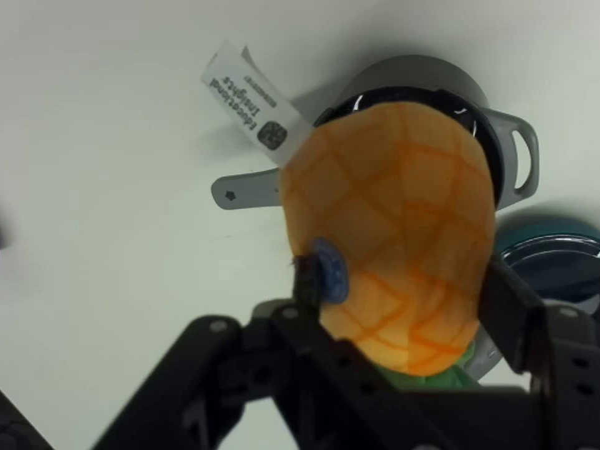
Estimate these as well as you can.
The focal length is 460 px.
> how far between the spot at (572,87) and the spot at (340,217)
(Unit: meters)
0.245
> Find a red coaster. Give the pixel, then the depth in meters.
not in frame
> What's the distance from my viewpoint to the spot at (243,175) (meters)?
0.316
> At what distance from the camera does the pineapple plush toy at (393,232) appear (meters)?
0.148
> When you look at this picture and think about how far things are from the camera, which would you say is nearer, the black pot at (419,74) or the spot at (404,190)?
spot at (404,190)
